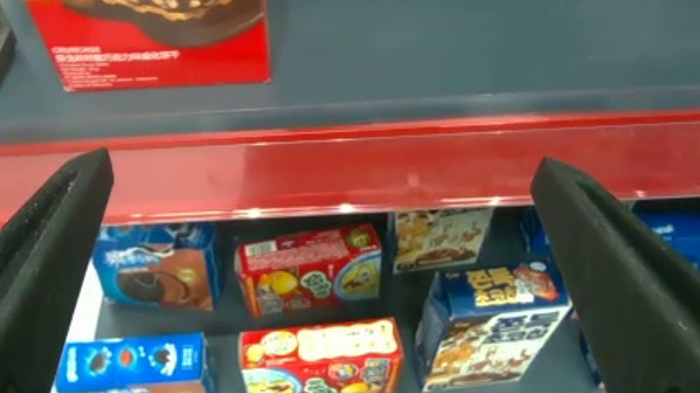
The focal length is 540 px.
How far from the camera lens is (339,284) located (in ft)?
1.883

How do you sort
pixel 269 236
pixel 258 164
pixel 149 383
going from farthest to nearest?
pixel 269 236, pixel 149 383, pixel 258 164

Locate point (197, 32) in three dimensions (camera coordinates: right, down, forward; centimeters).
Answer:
(-6.2, -6.7, 21.3)

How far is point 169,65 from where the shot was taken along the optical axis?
222 mm

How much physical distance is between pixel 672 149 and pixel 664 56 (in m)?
0.047

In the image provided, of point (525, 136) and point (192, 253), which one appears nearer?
point (525, 136)

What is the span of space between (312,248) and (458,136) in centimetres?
33.7

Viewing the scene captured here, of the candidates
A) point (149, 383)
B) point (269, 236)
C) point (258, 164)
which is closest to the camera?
point (258, 164)

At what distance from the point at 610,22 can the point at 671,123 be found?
0.211 ft

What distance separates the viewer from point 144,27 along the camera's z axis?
0.206 m

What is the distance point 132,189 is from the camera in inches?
8.65

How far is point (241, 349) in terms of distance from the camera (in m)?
0.478

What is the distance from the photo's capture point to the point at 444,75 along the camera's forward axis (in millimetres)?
246

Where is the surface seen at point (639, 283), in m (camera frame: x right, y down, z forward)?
(0.048, 0.015, 0.097)

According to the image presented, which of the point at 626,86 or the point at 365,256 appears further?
the point at 365,256

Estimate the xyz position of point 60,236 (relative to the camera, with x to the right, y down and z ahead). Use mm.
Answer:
(-53, 7, 92)

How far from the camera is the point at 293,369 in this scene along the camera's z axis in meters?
0.477

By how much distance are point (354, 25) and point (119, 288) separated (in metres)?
0.428

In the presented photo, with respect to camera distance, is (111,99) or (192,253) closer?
(111,99)

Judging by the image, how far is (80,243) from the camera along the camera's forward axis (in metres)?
0.102

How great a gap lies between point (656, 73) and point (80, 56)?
0.816 feet

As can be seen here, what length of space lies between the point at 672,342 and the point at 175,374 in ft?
1.439

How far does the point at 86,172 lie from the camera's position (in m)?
0.106
